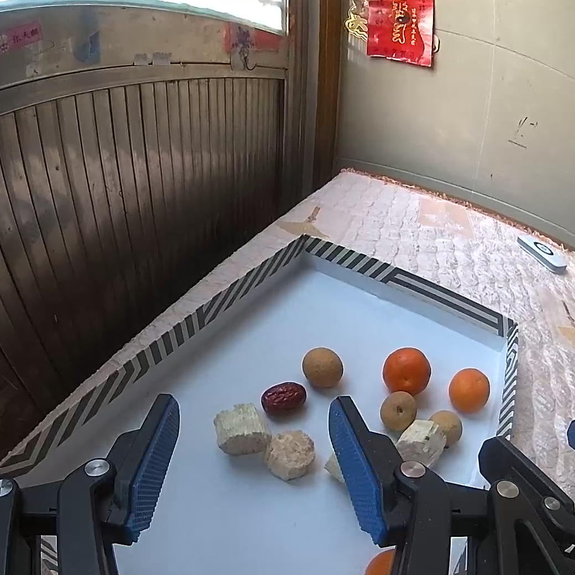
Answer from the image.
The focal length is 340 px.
Q1. Can you confirm whether the small yellow-brown round fruit @ (322, 367) is wider than 7 cm?
(1) No
(2) Yes
A1. (1)

Q2. which direction does the orange @ (405, 369) have to move sideways to be centered in the pic?
(1) left
(2) right
A2. (1)

